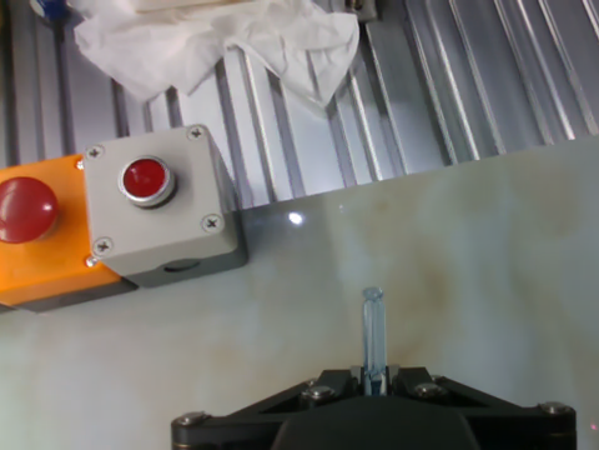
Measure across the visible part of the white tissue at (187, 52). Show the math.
True size ≈ 21.4 cm
Edges: (82, 52), (355, 52)
Apparent size = 355 - 82 = 273 px
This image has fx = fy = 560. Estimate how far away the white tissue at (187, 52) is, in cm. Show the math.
Distance from the camera = focal length × true size / apparent size = 560 × 21.4 / 273 = 43.9 cm
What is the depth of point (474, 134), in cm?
45.2
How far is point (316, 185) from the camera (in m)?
0.430
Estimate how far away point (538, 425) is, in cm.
11.6
